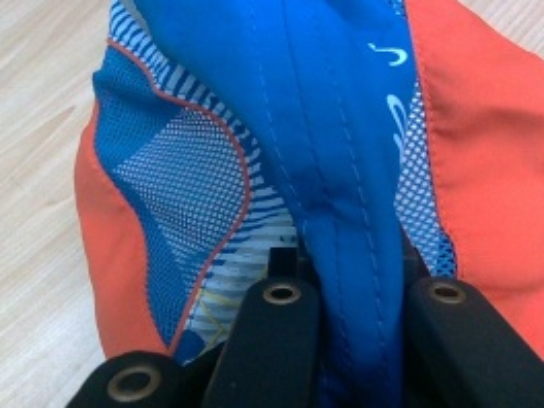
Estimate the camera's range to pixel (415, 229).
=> It's 0.114 m away.
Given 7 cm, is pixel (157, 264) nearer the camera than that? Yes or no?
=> No.
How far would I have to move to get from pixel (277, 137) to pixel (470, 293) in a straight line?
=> I get 0.045 m.
